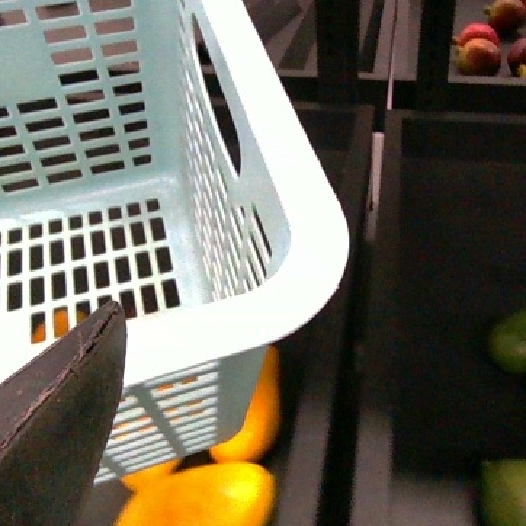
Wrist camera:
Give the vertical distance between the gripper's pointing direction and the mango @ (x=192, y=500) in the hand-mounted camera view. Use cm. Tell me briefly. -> 26.2cm down.
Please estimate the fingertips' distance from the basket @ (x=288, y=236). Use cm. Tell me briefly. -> Around 7.9cm to the basket @ (x=288, y=236).
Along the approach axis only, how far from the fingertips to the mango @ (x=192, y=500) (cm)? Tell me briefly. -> Approximately 13.2cm.
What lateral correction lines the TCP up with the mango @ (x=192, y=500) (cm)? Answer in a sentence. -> It's 8.3cm to the left.
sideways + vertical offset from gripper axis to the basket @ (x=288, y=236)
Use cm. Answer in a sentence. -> Move the gripper 1.7cm to the left and 2.9cm down.
